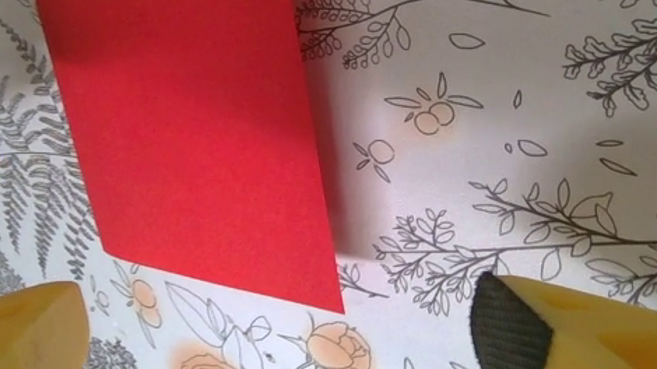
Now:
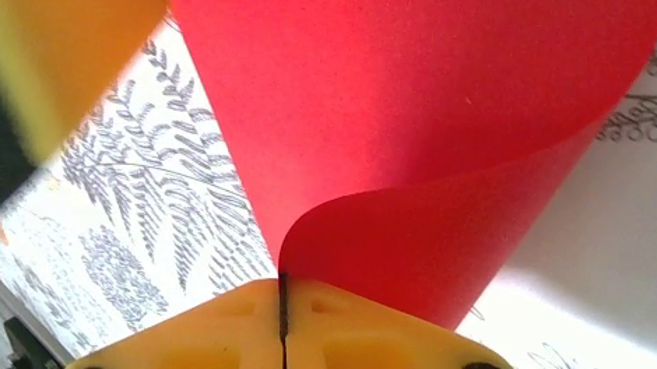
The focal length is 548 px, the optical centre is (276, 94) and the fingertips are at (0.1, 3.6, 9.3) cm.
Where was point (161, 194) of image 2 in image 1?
[26, 177]
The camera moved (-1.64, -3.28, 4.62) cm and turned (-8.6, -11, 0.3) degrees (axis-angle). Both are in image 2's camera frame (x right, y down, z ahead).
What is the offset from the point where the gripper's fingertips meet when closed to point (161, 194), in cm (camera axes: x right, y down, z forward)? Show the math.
Match in image 1: (26, 177)
Lens distortion: small
Without the rotation = (26, 177) rotated by (8.6, 11, -0.3) degrees = (146, 92)
Parallax in y = 92 - 194 = -102 px
Pixels from centre = 92 - 94 = -2 px
Depth = (focal length × move down - pixels from centre × move ahead) / parallax = (548 × (-3.28) - (-2) × 4.62) / (-102) = (-1797.44 - (-9.24)) / (-102) = -1788.2 / (-102) = 17.5 cm
Right of the camera = (x - centre x) × depth / focal length = (161 - 276) × 17.5 / 548 = -3.7 cm
Down from the camera = (y - centre y) × depth / focal length = (194 - 94) × 17.5 / 548 = 3.2 cm
From the fingertips = (right, down, depth) - fingertips = (-3.7, 3.2, 17.5) - (0.1, 3.6, 9.3) = (-3.8, -0.4, 8.2) cm
Between the fingers? no
